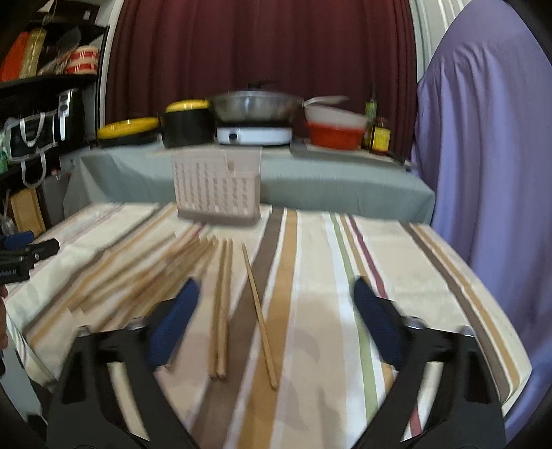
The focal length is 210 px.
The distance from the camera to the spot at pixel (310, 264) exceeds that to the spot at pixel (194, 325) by 11.6 cm.
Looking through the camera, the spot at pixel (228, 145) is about 62.2 cm away.
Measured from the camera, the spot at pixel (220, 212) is 41.0 cm away.
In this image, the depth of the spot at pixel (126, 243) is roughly 33.3 cm.
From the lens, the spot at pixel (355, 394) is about 13.3 cm away.
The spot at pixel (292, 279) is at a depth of 28.5 cm.
